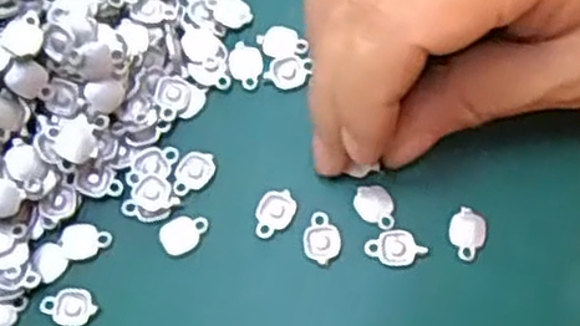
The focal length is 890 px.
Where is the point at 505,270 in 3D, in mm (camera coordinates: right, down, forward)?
(58, 29, 234)

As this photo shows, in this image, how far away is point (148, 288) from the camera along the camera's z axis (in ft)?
0.777

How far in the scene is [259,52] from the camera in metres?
0.258

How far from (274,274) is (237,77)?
0.059 meters

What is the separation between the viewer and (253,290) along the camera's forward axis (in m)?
0.235

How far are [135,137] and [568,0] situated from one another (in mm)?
120

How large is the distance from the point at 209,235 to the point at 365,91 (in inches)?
2.48

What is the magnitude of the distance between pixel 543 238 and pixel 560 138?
30mm

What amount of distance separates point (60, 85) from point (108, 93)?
0.041 feet

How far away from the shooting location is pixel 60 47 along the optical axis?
236 millimetres

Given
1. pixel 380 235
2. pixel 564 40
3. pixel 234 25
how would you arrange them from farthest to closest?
1. pixel 234 25
2. pixel 380 235
3. pixel 564 40

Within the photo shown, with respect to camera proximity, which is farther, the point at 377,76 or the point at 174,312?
the point at 174,312

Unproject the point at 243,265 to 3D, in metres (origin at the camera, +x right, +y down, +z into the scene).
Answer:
(-0.012, 0.027, 0.237)

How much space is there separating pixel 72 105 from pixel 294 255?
71 mm

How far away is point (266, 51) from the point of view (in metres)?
0.259

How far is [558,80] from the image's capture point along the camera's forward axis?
219mm

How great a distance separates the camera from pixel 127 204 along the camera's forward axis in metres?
0.244

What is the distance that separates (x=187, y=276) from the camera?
237 mm

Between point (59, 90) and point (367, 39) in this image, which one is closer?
point (367, 39)

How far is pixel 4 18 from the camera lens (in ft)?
0.782

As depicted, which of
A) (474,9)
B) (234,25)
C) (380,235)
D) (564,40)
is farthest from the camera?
(234,25)

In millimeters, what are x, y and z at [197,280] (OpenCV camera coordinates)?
(-25, 31, 237)

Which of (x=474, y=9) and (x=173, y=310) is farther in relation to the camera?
(x=173, y=310)
